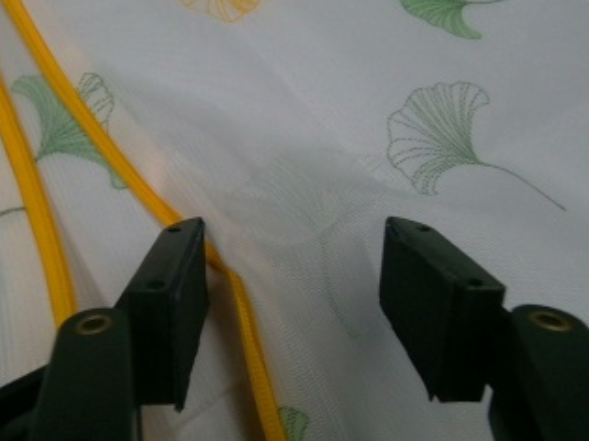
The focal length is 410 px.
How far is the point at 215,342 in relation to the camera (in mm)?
88

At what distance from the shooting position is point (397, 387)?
0.308ft

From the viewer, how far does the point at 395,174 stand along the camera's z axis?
0.136 m

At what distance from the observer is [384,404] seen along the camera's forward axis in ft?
0.323

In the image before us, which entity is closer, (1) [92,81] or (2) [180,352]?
(2) [180,352]

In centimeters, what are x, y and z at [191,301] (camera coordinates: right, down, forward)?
(-2.0, 1.6, 7.6)

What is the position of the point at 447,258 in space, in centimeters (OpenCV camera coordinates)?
(2.8, 0.7, 7.8)

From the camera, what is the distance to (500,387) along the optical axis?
6.9 cm

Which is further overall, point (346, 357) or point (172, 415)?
point (346, 357)

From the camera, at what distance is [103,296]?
9.2 cm

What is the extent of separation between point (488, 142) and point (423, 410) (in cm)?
10.1

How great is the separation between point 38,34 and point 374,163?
12.6 centimetres

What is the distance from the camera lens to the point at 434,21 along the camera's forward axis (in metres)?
0.178

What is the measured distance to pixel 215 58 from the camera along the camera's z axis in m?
0.146

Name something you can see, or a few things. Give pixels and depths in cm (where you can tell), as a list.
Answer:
- mesh bag (387,109)
- orange zipper (34,184): 11.1 cm

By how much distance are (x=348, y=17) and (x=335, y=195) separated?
0.289 ft
